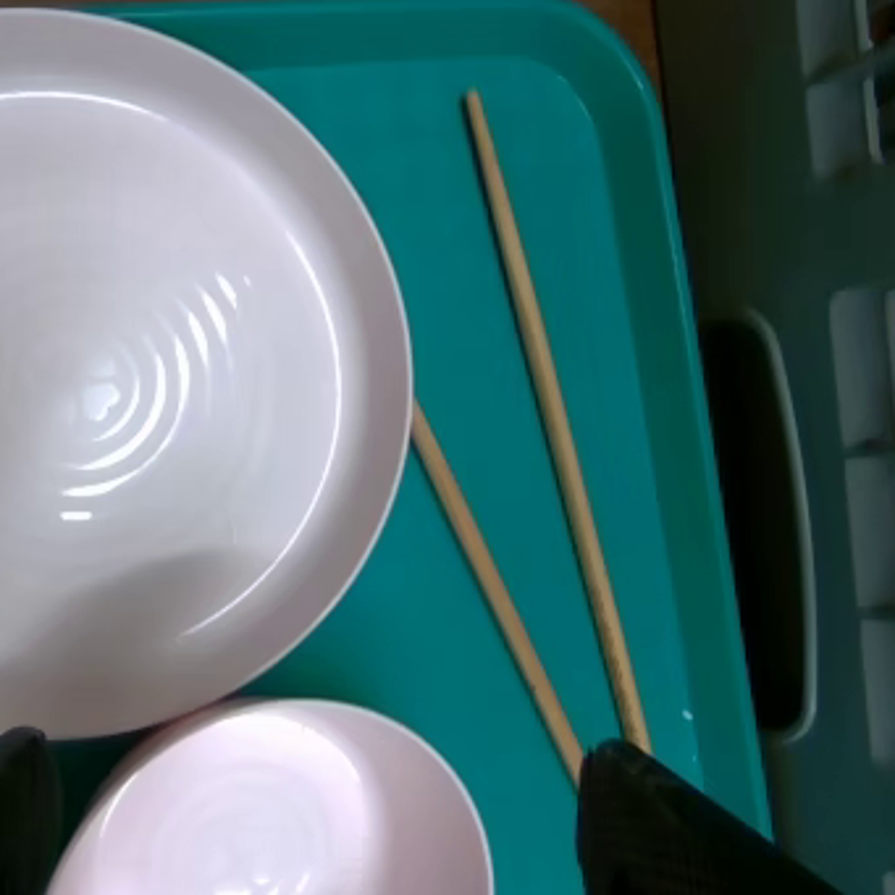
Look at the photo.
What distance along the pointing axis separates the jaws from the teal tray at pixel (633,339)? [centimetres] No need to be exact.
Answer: 22
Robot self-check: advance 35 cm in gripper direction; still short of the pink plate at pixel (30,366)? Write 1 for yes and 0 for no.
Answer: 0
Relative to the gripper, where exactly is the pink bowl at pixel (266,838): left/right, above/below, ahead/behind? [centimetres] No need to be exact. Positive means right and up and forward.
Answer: (-2, -14, +11)
